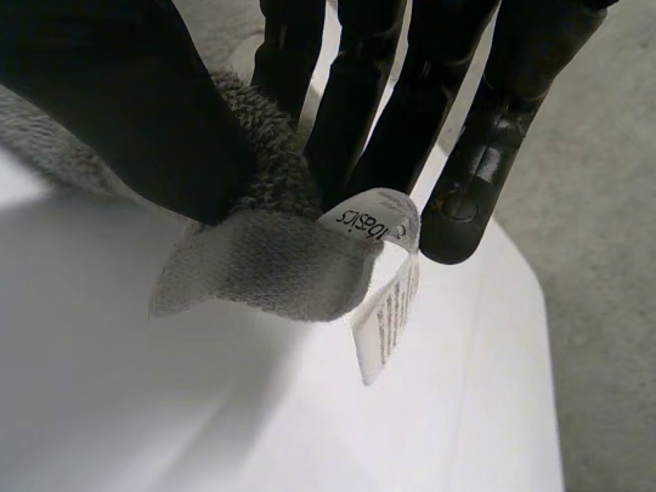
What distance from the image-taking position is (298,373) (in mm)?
214

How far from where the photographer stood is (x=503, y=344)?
0.45 meters

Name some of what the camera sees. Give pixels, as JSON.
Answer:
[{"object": "white label", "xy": [384, 292]}]

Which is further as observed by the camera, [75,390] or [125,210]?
[125,210]

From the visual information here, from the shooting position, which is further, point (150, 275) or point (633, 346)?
point (633, 346)

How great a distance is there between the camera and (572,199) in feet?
2.40

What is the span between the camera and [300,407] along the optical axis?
0.21 m

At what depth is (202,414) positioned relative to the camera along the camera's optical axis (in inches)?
6.65

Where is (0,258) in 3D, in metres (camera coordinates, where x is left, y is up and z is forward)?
(0.101, -0.004, 0.141)

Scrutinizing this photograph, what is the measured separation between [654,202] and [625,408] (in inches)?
14.48

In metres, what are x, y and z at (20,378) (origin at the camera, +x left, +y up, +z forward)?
(0.088, -0.038, 0.130)

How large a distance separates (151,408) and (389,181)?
0.11 meters

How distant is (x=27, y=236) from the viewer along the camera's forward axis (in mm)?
150

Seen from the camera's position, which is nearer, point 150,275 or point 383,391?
point 150,275

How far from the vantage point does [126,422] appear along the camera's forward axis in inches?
5.80

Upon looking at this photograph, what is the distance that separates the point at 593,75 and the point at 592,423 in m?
0.59

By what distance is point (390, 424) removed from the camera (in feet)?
0.82

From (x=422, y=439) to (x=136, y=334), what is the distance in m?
0.17
